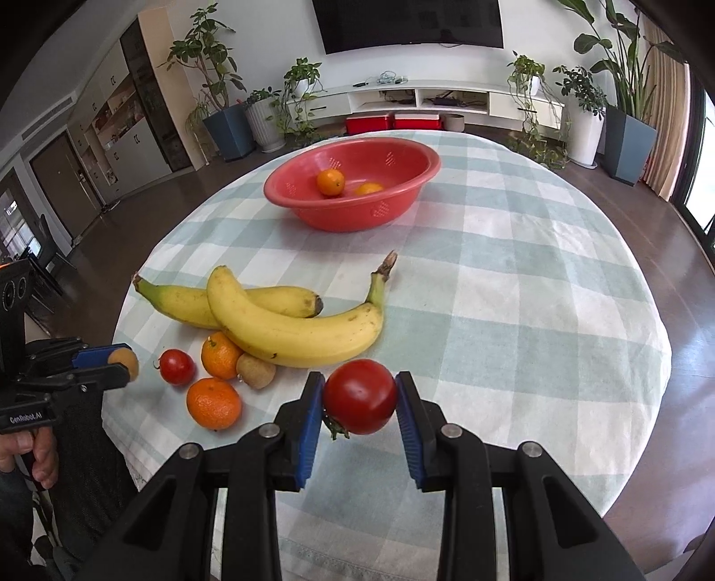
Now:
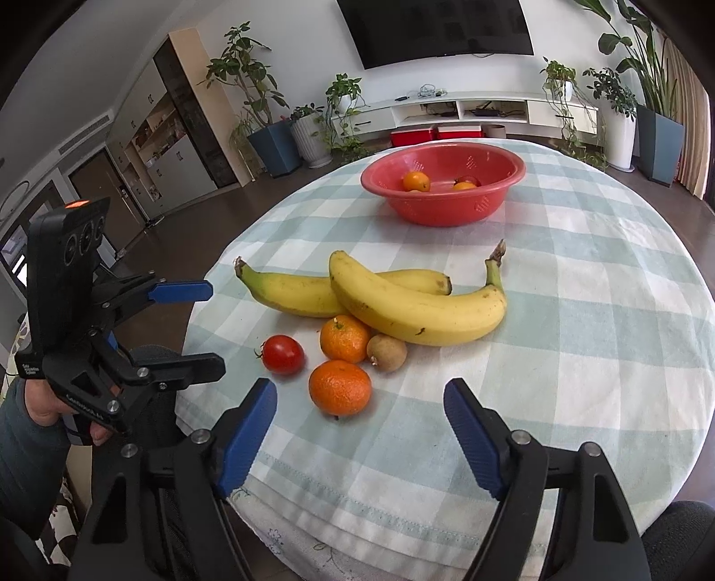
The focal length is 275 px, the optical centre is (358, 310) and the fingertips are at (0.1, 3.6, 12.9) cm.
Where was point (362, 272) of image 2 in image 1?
[230, 292]
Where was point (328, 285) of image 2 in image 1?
[207, 302]
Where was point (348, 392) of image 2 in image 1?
[212, 411]
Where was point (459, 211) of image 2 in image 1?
[356, 217]
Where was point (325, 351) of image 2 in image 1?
[204, 367]
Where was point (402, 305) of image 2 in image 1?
[257, 329]
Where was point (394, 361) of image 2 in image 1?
[257, 380]
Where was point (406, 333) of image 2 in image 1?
[264, 356]
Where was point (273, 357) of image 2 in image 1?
[167, 370]
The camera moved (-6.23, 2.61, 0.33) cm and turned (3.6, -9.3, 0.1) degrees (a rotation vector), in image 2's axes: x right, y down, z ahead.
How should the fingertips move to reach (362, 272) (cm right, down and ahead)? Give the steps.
In image 1: (230, 292)
Lens distortion: too large to triangulate
Estimated depth ≈ 18.3 cm
Right of the camera = (x − centre x) × depth / focal length = (362 − 358) × 18.3 / 275 = 0.3 cm
Down from the camera = (y − centre y) × depth / focal length = (272 − 310) × 18.3 / 275 = -2.5 cm
Offset = (right, down, depth) − fingertips = (0.3, -2.5, 18.3) − (0.1, 3.6, 12.9) = (0.2, -6.1, 5.4) cm
Would the fingertips close on that exact spot? no
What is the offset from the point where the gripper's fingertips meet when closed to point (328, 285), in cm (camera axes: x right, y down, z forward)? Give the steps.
In image 1: (207, 302)
Lens distortion: too large to triangulate
Estimated depth ≈ 22.1 cm
Right of the camera = (x − centre x) × depth / focal length = (328 − 358) × 22.1 / 275 = -2.4 cm
Down from the camera = (y − centre y) × depth / focal length = (285 − 310) × 22.1 / 275 = -2.0 cm
Offset = (right, down, depth) − fingertips = (-2.4, -2.0, 22.1) − (0.1, 3.6, 12.9) = (-2.5, -5.6, 9.2) cm
Would the fingertips close on that exact spot? no
